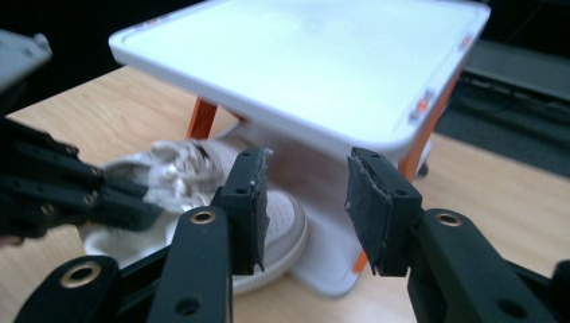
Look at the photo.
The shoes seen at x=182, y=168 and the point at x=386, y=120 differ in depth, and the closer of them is the point at x=386, y=120.
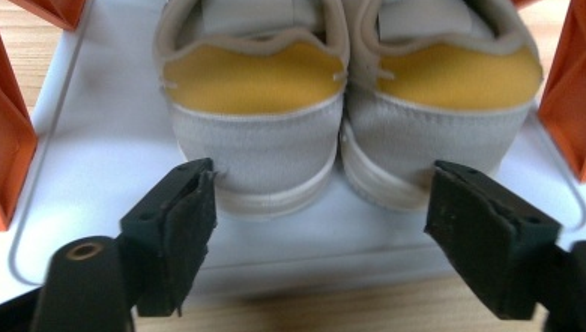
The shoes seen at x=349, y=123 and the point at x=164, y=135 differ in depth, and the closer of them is the shoes seen at x=349, y=123.
